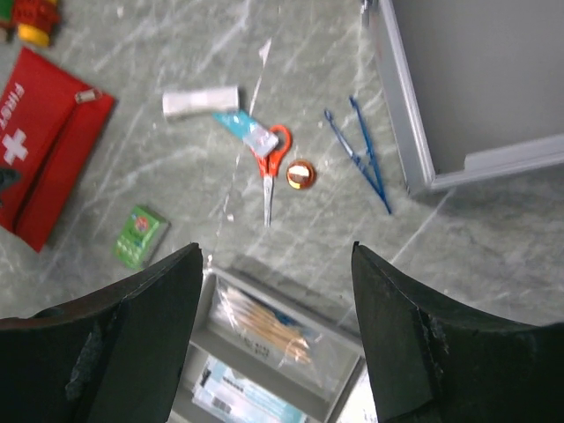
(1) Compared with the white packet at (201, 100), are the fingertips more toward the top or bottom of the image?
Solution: Bottom
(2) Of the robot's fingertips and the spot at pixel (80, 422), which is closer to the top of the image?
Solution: The robot's fingertips
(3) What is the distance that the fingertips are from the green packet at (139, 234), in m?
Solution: Roughly 0.239 m
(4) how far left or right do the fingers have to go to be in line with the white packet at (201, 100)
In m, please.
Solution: Left: 0.081 m
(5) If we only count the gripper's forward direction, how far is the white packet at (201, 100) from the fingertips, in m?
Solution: Roughly 0.213 m
